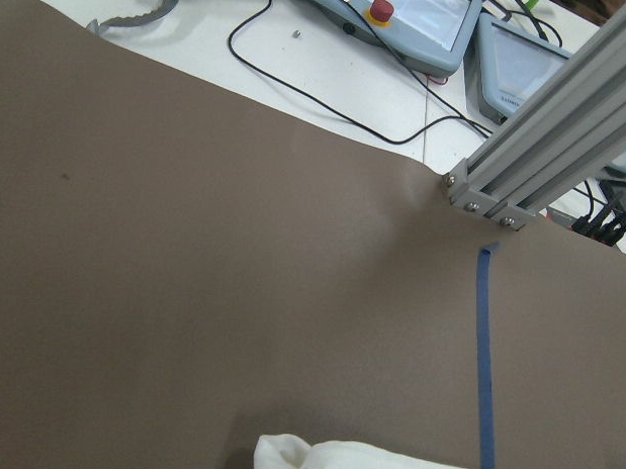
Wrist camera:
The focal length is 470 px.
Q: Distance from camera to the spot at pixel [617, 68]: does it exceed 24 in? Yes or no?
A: No.
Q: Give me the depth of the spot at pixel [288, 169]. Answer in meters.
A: Roughly 0.325 m.
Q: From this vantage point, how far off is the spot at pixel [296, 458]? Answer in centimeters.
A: Somewhere near 21.9 cm.
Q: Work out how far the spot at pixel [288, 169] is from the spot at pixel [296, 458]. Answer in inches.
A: The distance is about 7.2 in.
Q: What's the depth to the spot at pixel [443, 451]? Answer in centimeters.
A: Maybe 26.5 cm.
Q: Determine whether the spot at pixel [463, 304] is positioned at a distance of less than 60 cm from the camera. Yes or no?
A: Yes.
